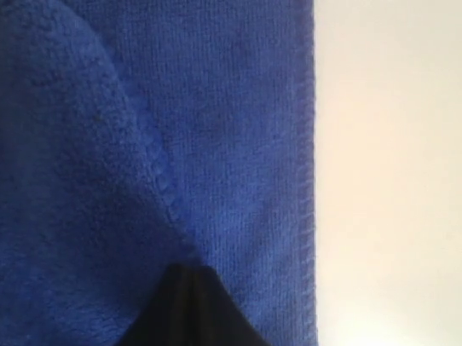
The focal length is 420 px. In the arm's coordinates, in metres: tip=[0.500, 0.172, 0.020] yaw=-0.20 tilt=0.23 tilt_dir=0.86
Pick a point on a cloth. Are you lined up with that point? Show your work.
Cloth: pixel (106, 141)
Going straight down, the gripper lands at: (185, 296)
Gap right in the image ≈ -0.022 m
Gap up in the image ≈ 0.044 m
Image right, in the arm's axes = (cos(yaw), sin(yaw)) = (cos(-0.20), sin(-0.20)) = (0.980, -0.199)
Image up, in the arm's axes = (-sin(yaw), cos(yaw)) = (0.199, 0.980)
Move = gap right · image right + gap up · image up = -0.022 · (0.980, -0.199) + 0.044 · (0.199, 0.980) = (-0.013, 0.047) m
New position = tip + move = (0.500, 0.172) + (-0.013, 0.047) = (0.487, 0.219) m
Distance to move = √((-0.013)² + 0.047²) = 0.049 m
Lined up (within 0.02 m)? 0.049 ≥ 0.02, so no
